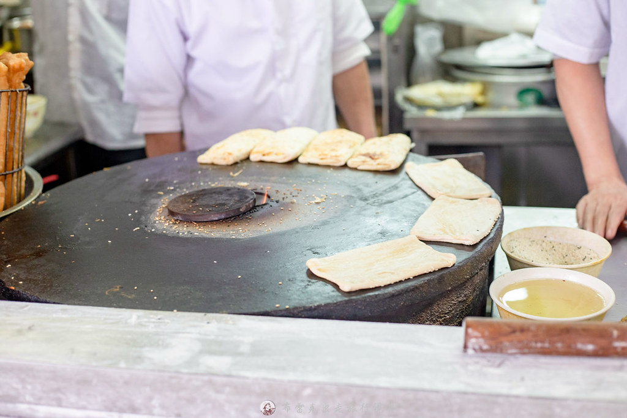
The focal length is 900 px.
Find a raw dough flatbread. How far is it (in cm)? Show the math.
Pixel: (381, 264)
Endpoints: (311, 271), (453, 255)
Size in the image = sqrt((453 - 311)^2 + (271 - 255)^2) = 143 px
True size ≈ 17.0 cm
Depth = focal length * true size / size in the image = 900 * 17.0 / 143 = 107.0 cm
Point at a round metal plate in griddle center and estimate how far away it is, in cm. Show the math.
Pixel: (211, 204)
Endpoints: (167, 209), (255, 199)
Size in the image = sqrt((255 - 167)^2 + (209 - 199)^2) = 89 px
True size ≈ 12.0 cm
Depth = focal length * true size / size in the image = 900 * 12.0 / 89 = 121.3 cm
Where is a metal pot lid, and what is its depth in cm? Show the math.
Pixel: (476, 61)
Endpoints: (438, 57), (551, 60)
Size in the image = sqrt((551 - 438)^2 + (60 - 57)^2) = 113 px
True size ≈ 27.4 cm
Depth = focal length * true size / size in the image = 900 * 27.4 / 113 = 218.2 cm
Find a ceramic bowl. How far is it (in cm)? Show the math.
Pixel: (550, 275)
Endpoints: (490, 289), (614, 293)
Size in the image = sqrt((614 - 490)^2 + (293 - 289)^2) = 124 px
True size ≈ 14.8 cm
Depth = focal length * true size / size in the image = 900 * 14.8 / 124 = 107.4 cm
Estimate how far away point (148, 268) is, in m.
1.099
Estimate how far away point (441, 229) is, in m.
1.132
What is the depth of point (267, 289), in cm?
104.8
